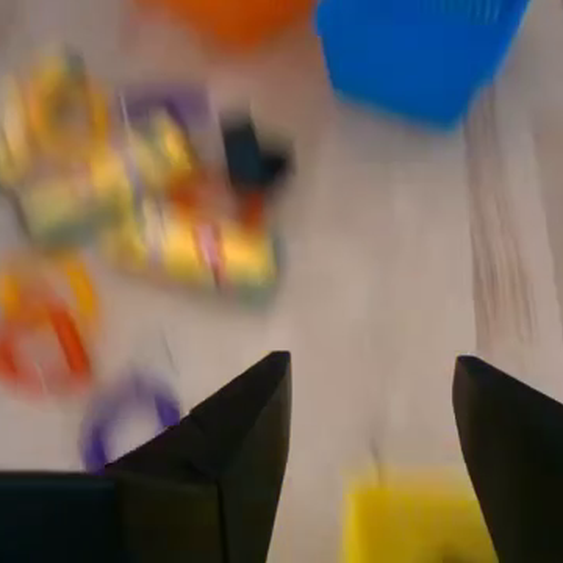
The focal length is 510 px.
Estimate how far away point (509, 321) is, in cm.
27.7
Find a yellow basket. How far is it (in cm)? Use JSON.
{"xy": [413, 513], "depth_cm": 22.1}
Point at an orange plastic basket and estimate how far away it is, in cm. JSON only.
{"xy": [235, 24], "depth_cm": 35.1}
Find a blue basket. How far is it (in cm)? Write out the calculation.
Pixel: (416, 52)
Edges: (326, 64), (499, 64)
Size in pixels = 499 - 326 = 173 px
Physical size ≈ 10.7 cm
Distance = focal length * physical size / size in pixels = 510 * 10.7 / 173 = 31.5 cm
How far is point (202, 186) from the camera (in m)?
0.307
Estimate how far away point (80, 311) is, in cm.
26.2
